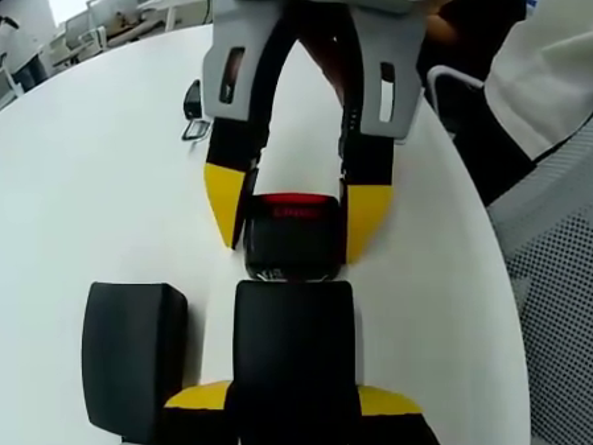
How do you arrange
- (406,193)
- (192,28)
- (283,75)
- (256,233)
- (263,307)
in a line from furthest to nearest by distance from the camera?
(192,28)
(283,75)
(406,193)
(256,233)
(263,307)

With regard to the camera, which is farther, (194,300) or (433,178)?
(433,178)

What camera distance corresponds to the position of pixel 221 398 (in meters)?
0.081

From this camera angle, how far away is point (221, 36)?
0.341 ft

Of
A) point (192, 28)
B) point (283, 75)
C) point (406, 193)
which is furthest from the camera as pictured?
point (192, 28)

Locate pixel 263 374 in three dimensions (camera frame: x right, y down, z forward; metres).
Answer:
(-0.012, 0.054, 0.089)

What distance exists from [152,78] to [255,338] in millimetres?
343

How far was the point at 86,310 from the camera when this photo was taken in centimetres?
10.1

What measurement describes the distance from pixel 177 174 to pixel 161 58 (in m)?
0.282

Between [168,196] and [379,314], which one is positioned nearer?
[379,314]

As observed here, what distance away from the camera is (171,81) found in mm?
277

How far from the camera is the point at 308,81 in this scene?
0.268 metres

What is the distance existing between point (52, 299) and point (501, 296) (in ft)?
0.969

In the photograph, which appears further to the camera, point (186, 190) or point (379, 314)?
point (186, 190)

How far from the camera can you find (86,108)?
0.857 feet

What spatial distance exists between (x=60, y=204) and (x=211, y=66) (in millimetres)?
178

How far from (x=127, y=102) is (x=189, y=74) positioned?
80mm

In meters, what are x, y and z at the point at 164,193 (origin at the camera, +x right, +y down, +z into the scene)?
(-0.090, -0.022, 0.176)

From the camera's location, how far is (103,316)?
100 mm

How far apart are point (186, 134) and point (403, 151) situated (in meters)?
0.176

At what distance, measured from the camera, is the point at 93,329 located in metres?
0.096

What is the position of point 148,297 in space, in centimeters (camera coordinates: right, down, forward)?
(-6.4, 3.1, 10.6)

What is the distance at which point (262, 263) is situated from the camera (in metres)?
0.128
